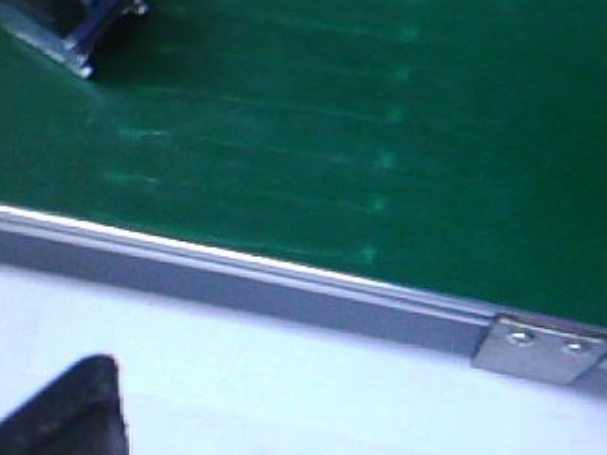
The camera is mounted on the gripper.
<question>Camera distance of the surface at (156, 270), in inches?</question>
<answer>11.5 inches.</answer>
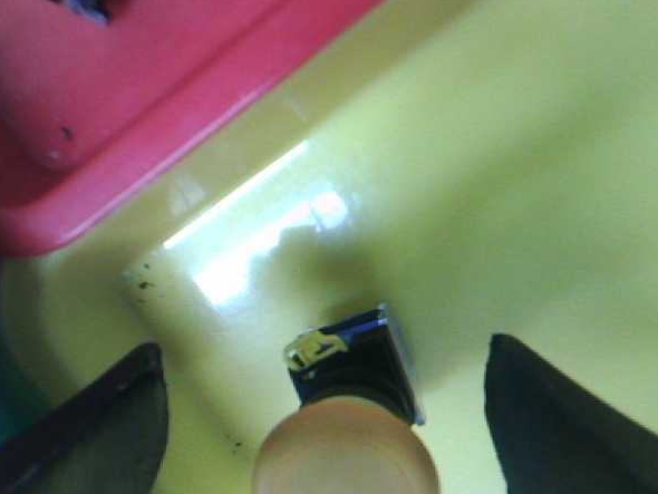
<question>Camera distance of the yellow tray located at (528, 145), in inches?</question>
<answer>6.7 inches.</answer>
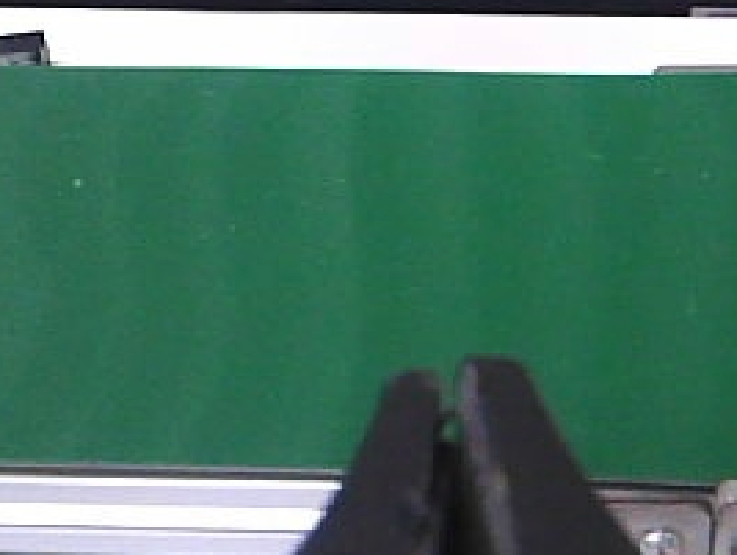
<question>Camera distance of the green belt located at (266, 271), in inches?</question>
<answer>12.1 inches.</answer>
